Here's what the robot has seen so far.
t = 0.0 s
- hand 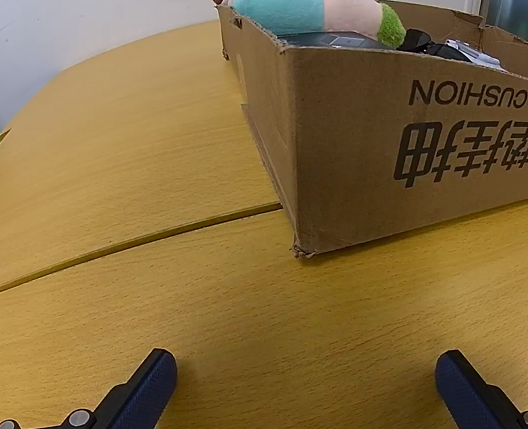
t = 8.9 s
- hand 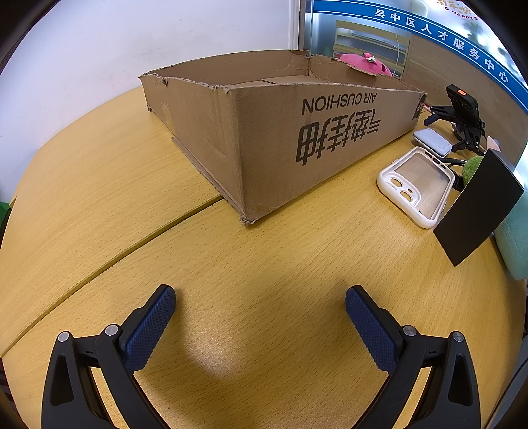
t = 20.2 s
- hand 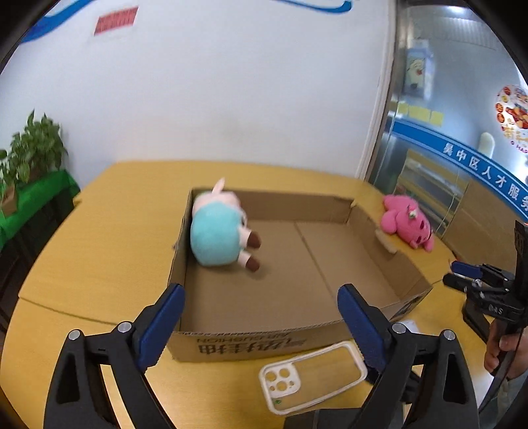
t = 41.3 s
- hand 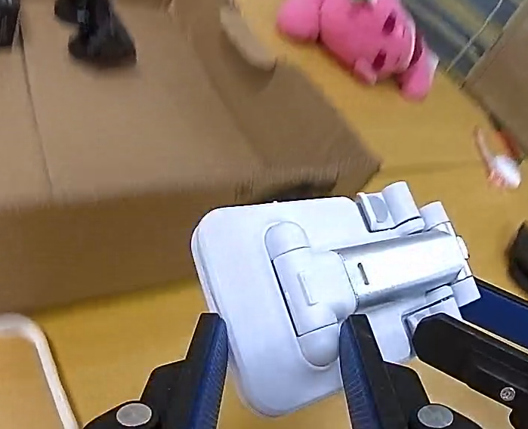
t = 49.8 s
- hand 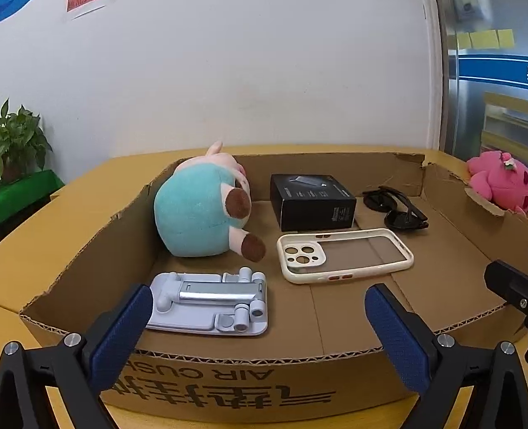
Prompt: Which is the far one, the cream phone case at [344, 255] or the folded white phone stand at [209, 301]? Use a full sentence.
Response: Of the pair the cream phone case at [344, 255] and the folded white phone stand at [209, 301], the one farther out is the cream phone case.

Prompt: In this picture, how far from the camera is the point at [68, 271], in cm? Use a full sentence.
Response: From the lens, the point at [68, 271] is about 12.6 cm away.

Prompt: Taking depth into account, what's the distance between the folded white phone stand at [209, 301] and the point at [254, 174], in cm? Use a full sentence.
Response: Between the folded white phone stand at [209, 301] and the point at [254, 174], the distance is 24.6 cm.

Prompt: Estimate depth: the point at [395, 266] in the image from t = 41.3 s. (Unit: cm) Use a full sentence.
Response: Measured from the camera, the point at [395, 266] in the image from t = 41.3 s is 14.7 cm away.

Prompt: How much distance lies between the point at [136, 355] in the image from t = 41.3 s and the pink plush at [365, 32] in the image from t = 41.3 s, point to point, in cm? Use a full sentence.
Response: The actual distance between the point at [136, 355] in the image from t = 41.3 s and the pink plush at [365, 32] in the image from t = 41.3 s is close to 45.7 cm.

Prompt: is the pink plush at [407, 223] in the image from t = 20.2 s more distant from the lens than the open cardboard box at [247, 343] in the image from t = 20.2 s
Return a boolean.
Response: true

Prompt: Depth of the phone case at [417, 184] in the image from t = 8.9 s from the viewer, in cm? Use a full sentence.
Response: From the lens, the phone case at [417, 184] in the image from t = 8.9 s is about 17.1 cm away.

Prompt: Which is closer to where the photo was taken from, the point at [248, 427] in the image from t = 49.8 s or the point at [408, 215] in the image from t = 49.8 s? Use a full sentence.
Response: Measured from the camera, the closer of the point at [248, 427] in the image from t = 49.8 s and the point at [408, 215] in the image from t = 49.8 s is the point at [248, 427] in the image from t = 49.8 s.

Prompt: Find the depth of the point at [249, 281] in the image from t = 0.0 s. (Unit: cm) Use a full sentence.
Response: The point at [249, 281] in the image from t = 0.0 s appears at a camera distance of 13.3 cm.

